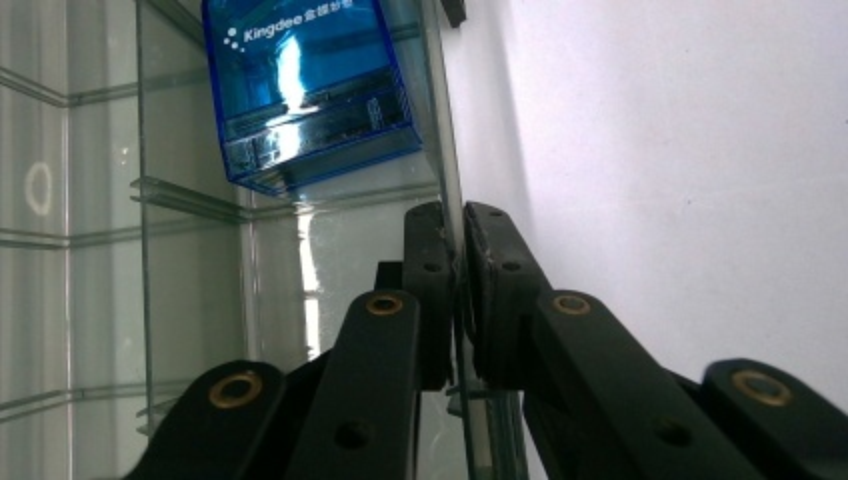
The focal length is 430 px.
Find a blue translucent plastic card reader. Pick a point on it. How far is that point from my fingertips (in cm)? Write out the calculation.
Where the fingertips would meet: at (463, 264), depth ≈ 11.2 cm
Blue translucent plastic card reader: at (313, 115), depth ≈ 10.8 cm
Forward = object depth − fingertip depth = 10.8 − 11.2 = -0.4 cm
Right of the fingertips ≈ -3.8 cm
Down from the fingertips ≈ -3.8 cm
Straight-line distance = √(forward² + right² + down²) = √((-0.4)² + (-3.8)² + (-3.8)²) = 5.4 cm
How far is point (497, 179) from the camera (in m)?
0.12
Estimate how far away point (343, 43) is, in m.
0.11
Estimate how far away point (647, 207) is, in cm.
11.4
